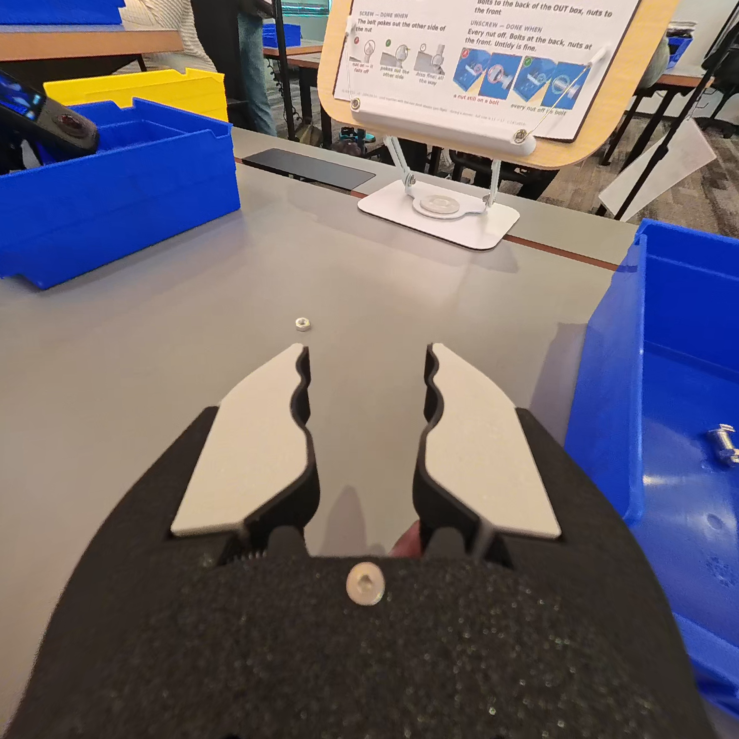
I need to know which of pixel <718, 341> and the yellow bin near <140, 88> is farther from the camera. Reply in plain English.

My answer is the yellow bin near <140, 88>.

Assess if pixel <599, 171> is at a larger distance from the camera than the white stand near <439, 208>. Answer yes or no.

yes

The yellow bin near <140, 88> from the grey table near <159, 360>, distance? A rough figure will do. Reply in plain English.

Looks like 559 mm.

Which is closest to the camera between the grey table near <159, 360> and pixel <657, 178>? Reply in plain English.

It looks like the grey table near <159, 360> is nearer.

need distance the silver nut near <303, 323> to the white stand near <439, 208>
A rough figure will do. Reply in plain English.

Around 318 mm, point to point.

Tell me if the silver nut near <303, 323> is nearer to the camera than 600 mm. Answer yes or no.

yes

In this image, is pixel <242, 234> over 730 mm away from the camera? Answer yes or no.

no

